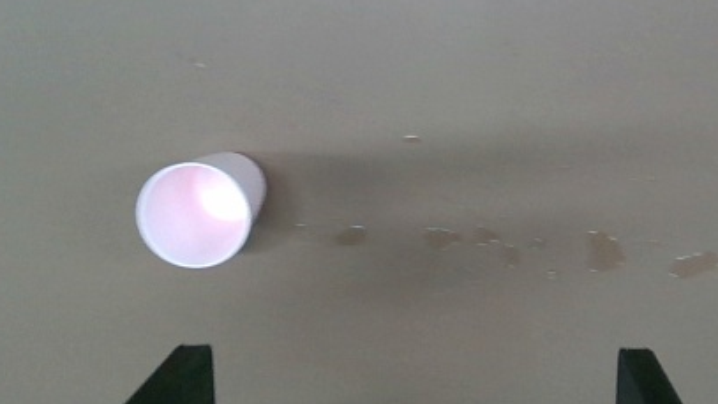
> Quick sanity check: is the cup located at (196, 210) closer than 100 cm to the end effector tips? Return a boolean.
True
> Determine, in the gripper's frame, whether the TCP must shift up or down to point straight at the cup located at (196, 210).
Down
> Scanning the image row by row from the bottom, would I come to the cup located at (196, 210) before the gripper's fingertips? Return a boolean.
False
